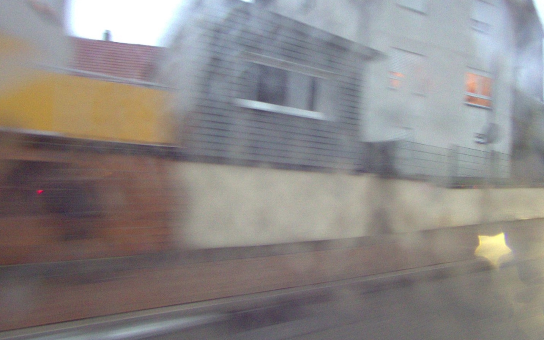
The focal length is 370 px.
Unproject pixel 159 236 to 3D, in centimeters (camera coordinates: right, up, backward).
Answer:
(-184, -105, -621)

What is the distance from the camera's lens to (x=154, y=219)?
6.20 m

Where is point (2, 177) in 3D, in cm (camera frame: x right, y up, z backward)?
(-379, -10, -543)

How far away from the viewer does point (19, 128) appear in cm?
551

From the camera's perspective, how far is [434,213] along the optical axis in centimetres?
976

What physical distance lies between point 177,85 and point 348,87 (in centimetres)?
368

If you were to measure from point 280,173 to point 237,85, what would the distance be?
1.81 m

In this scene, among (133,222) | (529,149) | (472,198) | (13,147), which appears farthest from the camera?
(529,149)

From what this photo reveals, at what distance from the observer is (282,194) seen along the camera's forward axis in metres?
7.37

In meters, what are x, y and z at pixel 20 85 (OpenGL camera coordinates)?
(-3.62, 1.17, -5.57)

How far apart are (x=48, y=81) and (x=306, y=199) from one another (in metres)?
4.81

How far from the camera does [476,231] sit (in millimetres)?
9027

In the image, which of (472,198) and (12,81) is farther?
(472,198)

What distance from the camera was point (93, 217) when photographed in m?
4.52

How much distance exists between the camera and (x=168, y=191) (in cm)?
633

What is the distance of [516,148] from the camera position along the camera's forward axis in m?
16.3

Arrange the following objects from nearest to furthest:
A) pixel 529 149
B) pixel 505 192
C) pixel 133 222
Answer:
pixel 133 222 → pixel 505 192 → pixel 529 149

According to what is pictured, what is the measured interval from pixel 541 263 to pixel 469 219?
431 cm

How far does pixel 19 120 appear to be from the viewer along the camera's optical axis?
18.2 ft

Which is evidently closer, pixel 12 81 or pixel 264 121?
pixel 12 81

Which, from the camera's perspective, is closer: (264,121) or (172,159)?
(172,159)

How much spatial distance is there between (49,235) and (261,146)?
369 cm

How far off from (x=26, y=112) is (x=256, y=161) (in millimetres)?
3656
